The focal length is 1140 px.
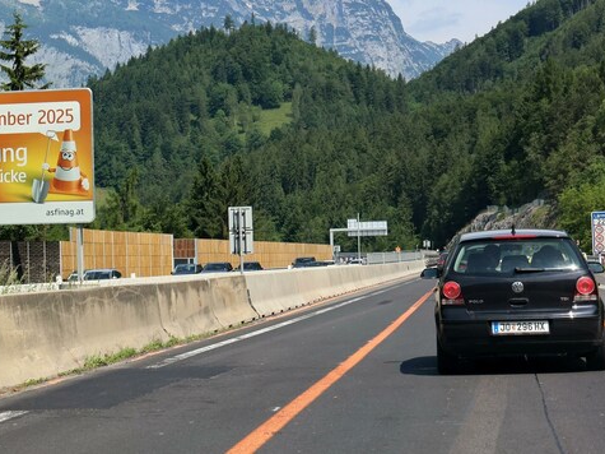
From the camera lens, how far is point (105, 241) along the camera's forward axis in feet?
186

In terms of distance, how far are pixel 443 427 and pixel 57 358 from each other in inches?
249

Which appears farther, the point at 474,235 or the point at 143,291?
the point at 143,291

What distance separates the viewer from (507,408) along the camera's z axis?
982 centimetres

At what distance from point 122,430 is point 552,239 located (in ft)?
18.5

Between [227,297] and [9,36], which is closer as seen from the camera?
[227,297]

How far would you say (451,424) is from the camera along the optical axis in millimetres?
8997

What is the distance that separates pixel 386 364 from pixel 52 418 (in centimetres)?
518

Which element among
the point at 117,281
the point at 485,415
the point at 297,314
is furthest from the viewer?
the point at 117,281

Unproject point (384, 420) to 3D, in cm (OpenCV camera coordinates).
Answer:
(66, 156, 924)

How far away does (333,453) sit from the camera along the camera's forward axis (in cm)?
777

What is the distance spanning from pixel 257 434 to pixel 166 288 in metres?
10.2

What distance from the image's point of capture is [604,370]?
12.6 metres

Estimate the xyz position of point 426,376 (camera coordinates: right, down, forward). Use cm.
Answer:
(134, 163, 1245)

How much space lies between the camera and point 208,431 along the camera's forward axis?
349 inches

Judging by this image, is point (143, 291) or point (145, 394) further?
point (143, 291)

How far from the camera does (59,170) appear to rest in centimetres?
2645

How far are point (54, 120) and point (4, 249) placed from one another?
63.7ft

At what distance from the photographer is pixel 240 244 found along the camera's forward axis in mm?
39731

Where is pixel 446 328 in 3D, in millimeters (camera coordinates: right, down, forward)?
(1538, 1083, 12237)

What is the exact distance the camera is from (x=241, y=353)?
1604 cm

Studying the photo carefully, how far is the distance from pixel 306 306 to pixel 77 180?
918 cm

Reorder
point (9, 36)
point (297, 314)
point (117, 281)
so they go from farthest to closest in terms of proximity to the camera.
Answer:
point (9, 36) > point (117, 281) > point (297, 314)
